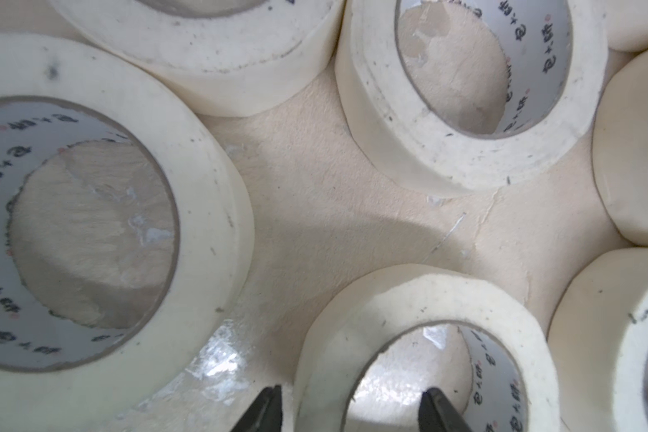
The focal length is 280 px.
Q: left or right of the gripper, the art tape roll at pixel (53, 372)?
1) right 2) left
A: 2
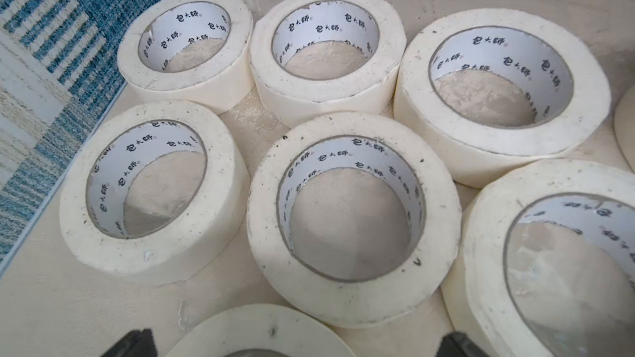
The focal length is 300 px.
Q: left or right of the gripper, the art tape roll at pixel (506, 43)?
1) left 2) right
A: 2
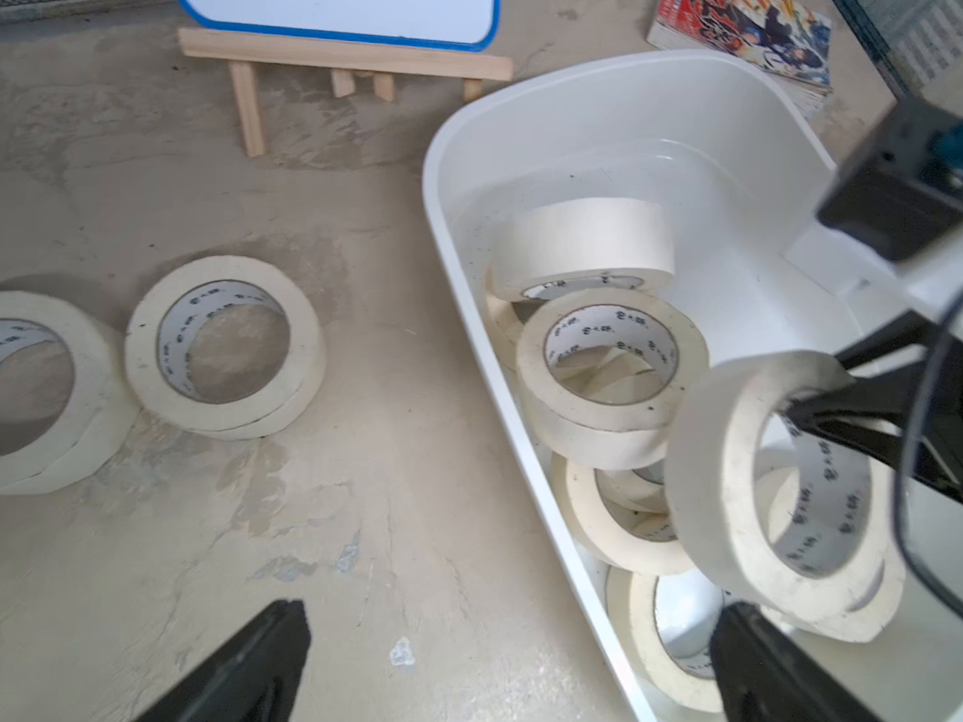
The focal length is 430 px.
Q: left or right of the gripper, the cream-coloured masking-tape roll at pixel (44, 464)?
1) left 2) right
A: 1
